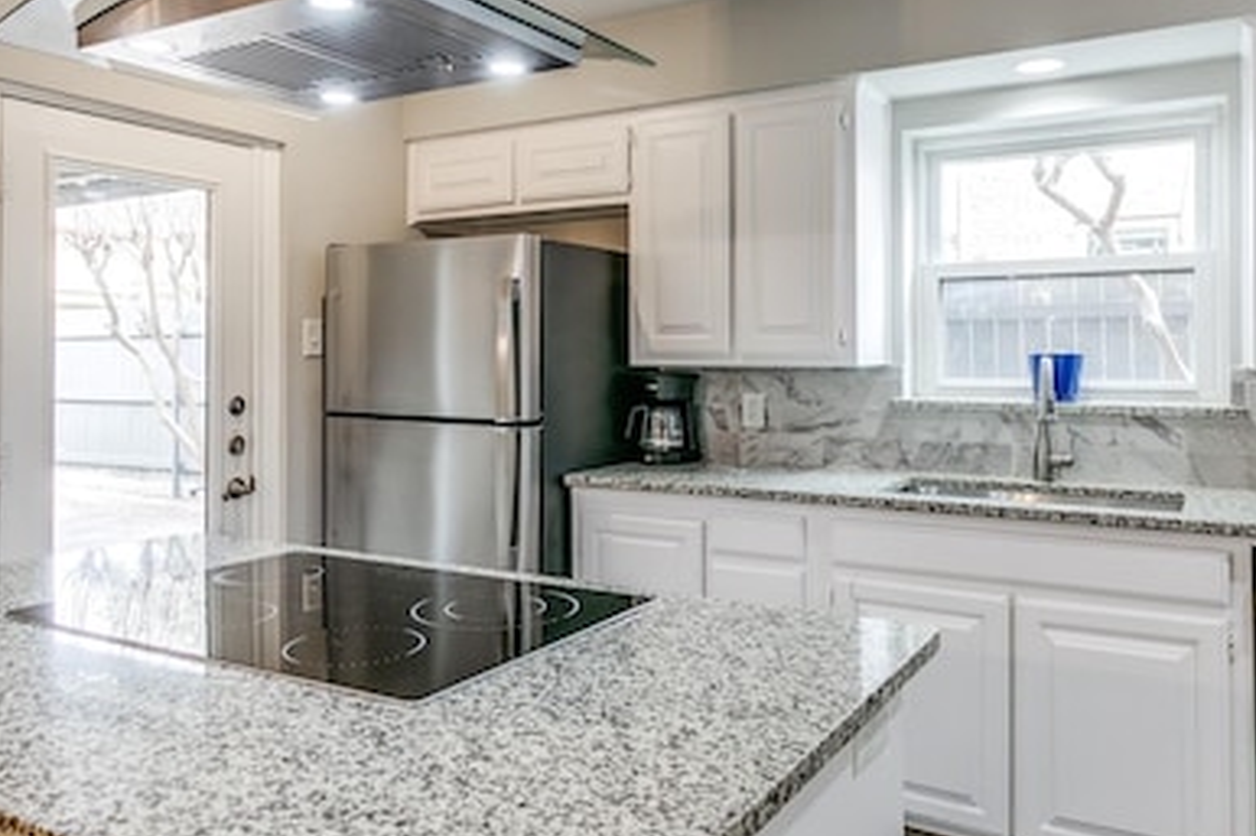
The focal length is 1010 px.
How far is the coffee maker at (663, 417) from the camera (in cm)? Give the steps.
Opposite edges: (663, 370), (663, 464)
Actual size ≈ 32.6 cm
Size in the image = 464 - 370 = 94 px
Depth = focal length * actual size / size in the image = 1010 * 32.6 / 94 = 350.3 cm
